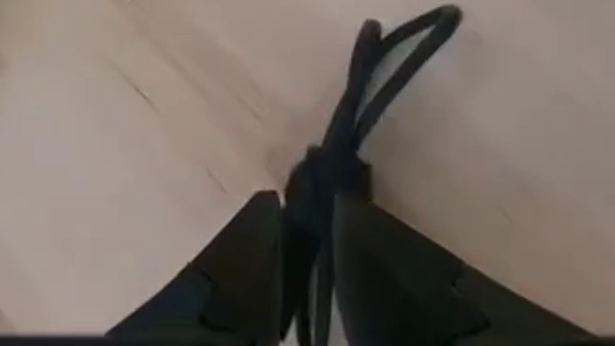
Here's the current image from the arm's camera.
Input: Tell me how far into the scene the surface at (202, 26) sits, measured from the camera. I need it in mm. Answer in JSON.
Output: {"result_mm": 180}
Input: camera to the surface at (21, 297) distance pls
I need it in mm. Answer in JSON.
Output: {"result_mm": 205}
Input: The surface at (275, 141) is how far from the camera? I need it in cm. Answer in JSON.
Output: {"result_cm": 16.9}
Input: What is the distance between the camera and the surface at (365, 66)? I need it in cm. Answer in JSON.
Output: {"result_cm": 15.4}
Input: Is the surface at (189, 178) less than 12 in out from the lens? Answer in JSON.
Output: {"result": true}
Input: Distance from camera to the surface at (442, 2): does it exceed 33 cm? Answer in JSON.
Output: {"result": false}
